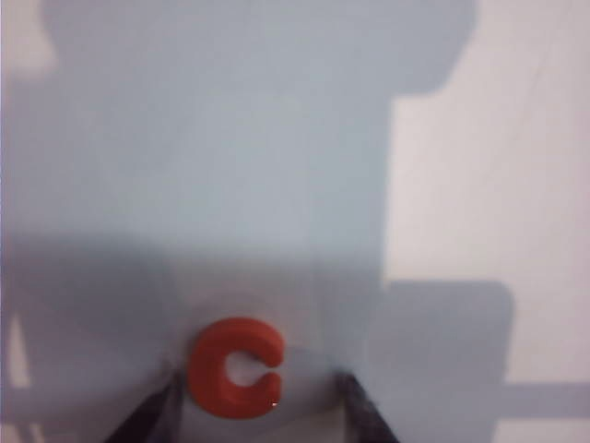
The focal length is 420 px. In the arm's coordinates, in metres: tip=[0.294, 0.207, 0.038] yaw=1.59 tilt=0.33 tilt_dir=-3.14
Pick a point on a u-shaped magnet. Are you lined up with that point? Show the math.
U-shaped magnet: at (224, 399)
Going straight down, the gripper lands at: (262, 373)
Gap right in the image ≈ -0.009 m
Gap up in the image ≈ -0.005 m
Image right, in the arm's axes = (cos(yaw), sin(yaw)) = (cos(1.59), sin(1.59)) = (-0.019, 1.000)
Image up, in the arm's axes = (-sin(yaw), cos(yaw)) = (-1.000, -0.019)
Move = gap right × image right + gap up × image up = -0.009 × (-0.019, 1.000) + (-0.005) × (-1.000, -0.019) = (0.005, -0.009) m
Goal = tip + move = (0.294, 0.207) + (0.005, -0.009) = (0.299, 0.198) m
Length of the move = √(0.005² + (-0.009)²) = 0.010 m
Lined up (within 0.02 m)? 0.010 < 0.02, so yes
